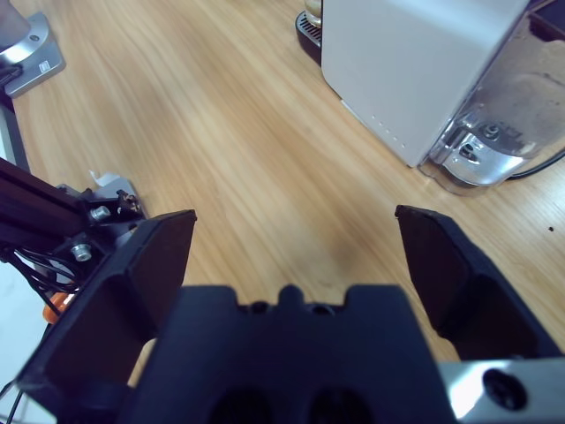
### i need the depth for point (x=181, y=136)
33.3 cm

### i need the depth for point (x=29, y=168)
33.8 cm

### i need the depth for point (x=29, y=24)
39.6 cm

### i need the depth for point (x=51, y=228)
22.2 cm

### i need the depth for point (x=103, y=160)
33.0 cm

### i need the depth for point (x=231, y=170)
31.0 cm

